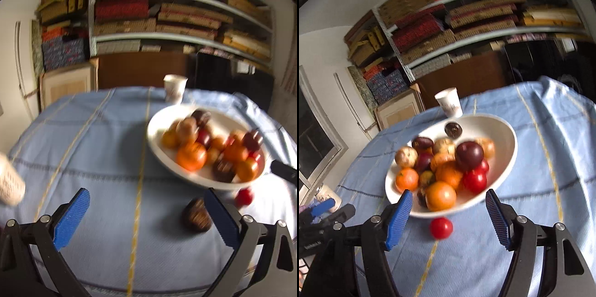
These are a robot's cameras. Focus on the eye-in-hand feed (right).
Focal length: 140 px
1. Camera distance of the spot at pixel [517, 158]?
0.214 meters
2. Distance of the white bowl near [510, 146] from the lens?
0.200 meters
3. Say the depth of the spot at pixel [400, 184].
0.222 meters
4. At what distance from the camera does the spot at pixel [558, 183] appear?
0.142 meters
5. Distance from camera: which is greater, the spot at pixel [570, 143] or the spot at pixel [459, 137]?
the spot at pixel [459, 137]
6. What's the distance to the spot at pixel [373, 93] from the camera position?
1.490 meters
